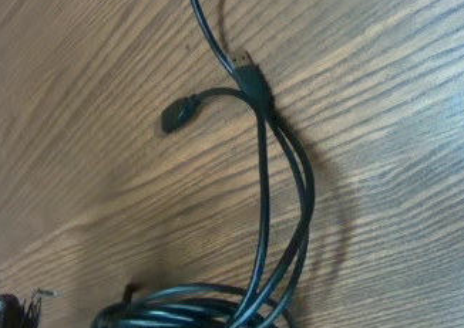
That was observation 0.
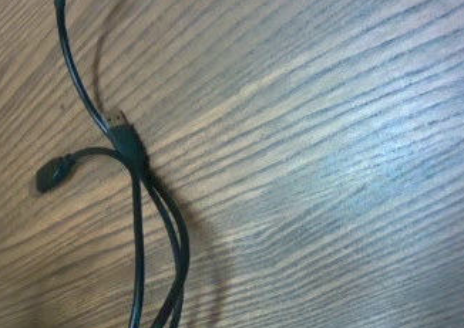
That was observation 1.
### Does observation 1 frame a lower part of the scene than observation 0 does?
No.

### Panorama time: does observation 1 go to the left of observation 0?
No.

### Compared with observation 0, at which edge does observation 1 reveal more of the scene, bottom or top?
Top.

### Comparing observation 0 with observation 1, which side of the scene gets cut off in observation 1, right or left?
Left.

